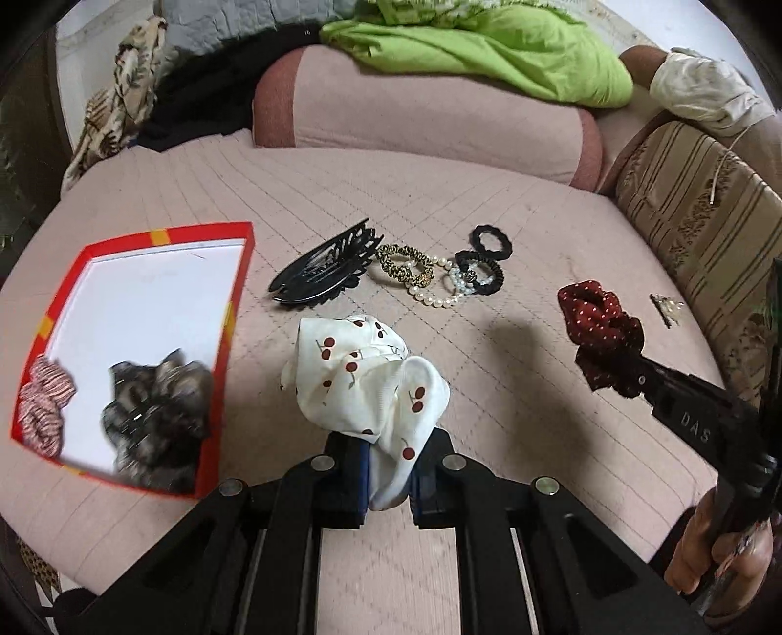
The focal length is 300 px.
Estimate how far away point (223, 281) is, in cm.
25.6
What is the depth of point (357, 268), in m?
0.264
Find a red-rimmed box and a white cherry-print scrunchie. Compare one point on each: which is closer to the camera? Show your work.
Red-rimmed box: at (235, 303), depth ≈ 23.2 cm
White cherry-print scrunchie: at (372, 376), depth ≈ 9.0 cm
Comparison: 9.0 < 23.2
Closer: white cherry-print scrunchie
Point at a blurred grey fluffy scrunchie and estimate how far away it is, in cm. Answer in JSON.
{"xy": [162, 415], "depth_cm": 12.9}
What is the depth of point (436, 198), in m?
0.395
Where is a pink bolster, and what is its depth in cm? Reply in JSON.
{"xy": [416, 122], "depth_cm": 47.3}
